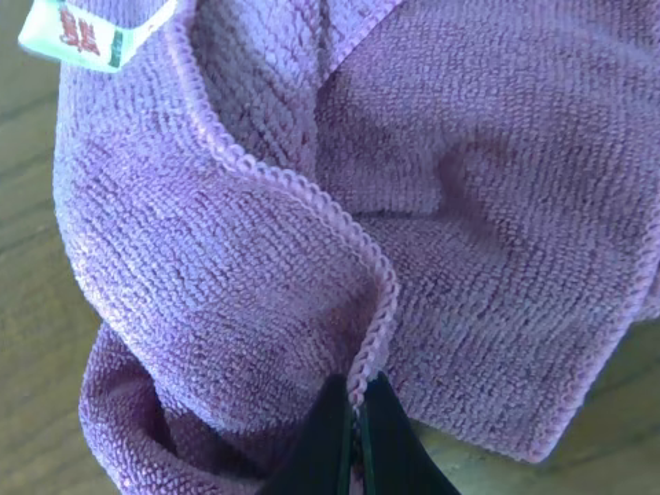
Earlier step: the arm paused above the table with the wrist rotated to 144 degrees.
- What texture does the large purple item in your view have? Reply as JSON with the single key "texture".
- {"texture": "ribbed"}
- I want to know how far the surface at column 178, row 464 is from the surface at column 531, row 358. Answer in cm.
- Just about 8.4 cm.
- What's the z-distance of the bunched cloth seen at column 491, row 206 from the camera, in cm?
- The depth is 10.2 cm.
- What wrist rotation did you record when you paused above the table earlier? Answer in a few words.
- 144 degrees
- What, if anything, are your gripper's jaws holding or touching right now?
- They are at the stitched edge of the purple cloth.
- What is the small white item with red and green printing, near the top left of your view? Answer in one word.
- Tag
